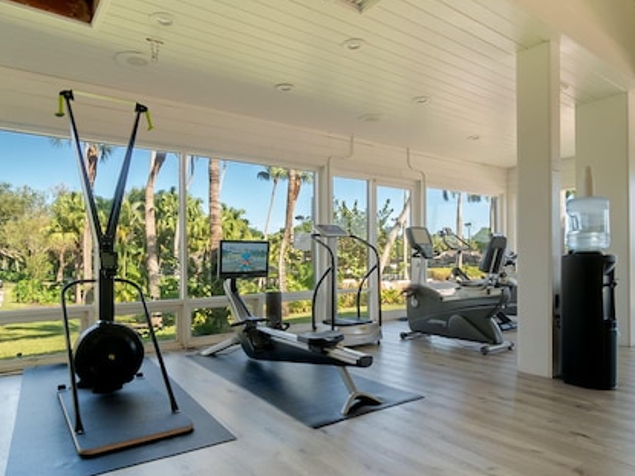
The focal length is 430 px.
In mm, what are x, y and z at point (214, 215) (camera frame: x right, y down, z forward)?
(-1416, -308, 5848)

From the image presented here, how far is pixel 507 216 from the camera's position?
9.73 metres

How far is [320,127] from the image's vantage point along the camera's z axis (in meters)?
6.57

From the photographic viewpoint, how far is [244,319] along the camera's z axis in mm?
4614

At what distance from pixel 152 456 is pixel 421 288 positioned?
425 centimetres

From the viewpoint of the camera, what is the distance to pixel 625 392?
3542 mm

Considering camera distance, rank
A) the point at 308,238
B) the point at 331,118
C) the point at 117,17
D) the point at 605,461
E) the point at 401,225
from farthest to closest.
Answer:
the point at 401,225 > the point at 331,118 > the point at 308,238 > the point at 117,17 > the point at 605,461

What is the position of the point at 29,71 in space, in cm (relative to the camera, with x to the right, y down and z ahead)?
(-301, -173, 444)

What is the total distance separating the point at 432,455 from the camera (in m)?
2.44

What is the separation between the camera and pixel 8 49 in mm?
3949

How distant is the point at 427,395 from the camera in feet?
11.5

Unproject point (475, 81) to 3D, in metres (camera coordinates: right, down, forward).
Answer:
(1.77, -1.75, 4.91)

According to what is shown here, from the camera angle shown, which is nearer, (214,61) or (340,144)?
(214,61)

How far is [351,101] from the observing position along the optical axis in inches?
217

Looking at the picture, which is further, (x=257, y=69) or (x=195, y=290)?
(x=195, y=290)

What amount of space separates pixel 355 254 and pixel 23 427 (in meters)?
5.35

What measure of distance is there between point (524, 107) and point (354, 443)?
342cm

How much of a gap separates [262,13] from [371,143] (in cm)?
416

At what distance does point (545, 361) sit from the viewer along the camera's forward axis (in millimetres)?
3944

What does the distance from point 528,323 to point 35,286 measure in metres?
5.05

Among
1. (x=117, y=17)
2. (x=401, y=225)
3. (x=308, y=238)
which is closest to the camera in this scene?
(x=117, y=17)

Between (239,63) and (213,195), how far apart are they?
2.00m

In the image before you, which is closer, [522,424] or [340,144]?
[522,424]
